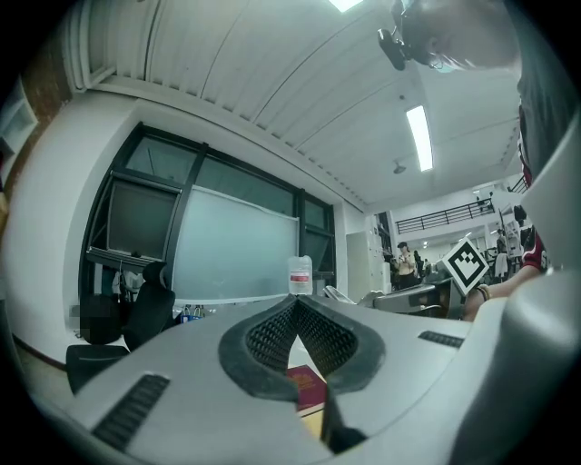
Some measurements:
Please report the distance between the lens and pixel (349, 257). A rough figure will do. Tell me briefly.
Looking through the camera, pixel (349, 257) is about 241 cm away.
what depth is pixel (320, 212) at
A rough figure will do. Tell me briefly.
The distance between the lens and pixel (320, 212) is 284 cm.
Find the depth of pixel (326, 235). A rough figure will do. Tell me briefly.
The scene depth at pixel (326, 235) is 263 cm.
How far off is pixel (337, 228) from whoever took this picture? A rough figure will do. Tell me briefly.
The scene depth at pixel (337, 228) is 273 cm.
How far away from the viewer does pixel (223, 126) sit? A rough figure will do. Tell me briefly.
Pixel (223, 126) has a depth from the camera of 124 cm.
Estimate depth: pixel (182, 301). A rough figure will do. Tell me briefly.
Measured from the camera, pixel (182, 301) is 104 cm away.
